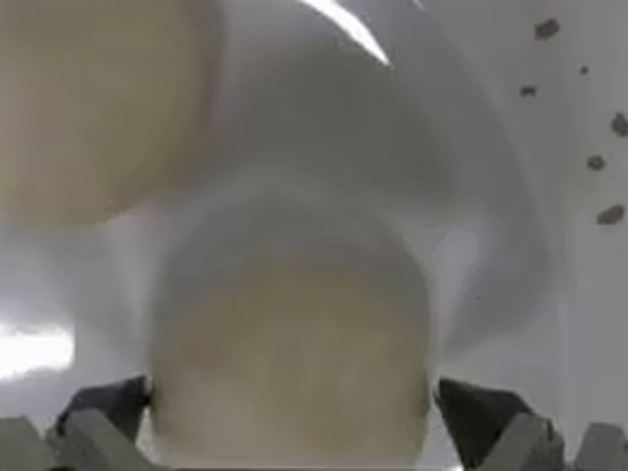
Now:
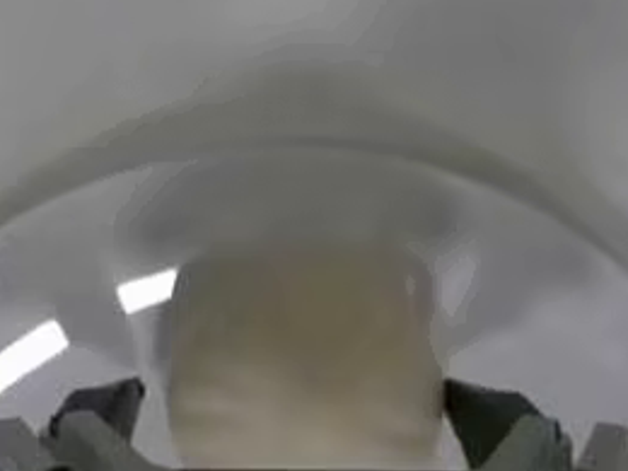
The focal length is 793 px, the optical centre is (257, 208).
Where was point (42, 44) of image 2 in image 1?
out of view
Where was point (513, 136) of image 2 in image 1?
out of view
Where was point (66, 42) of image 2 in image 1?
out of view
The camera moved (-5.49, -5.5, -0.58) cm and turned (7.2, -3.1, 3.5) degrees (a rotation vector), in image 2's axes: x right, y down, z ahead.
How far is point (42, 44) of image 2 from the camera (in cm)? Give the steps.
In image 1: out of view, so can't triangulate
Estimated depth ≈ 25.0 cm
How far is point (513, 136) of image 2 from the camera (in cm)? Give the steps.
In image 1: out of view, so can't triangulate
Estimated depth ≈ 25.6 cm
